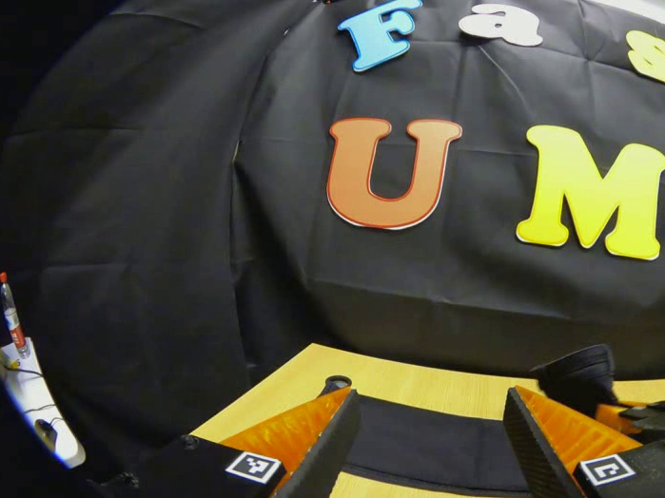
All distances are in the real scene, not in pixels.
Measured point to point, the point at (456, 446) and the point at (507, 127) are 69 centimetres apart.
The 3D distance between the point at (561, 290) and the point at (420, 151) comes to 45 centimetres.
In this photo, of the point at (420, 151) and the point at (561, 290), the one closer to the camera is the point at (561, 290).
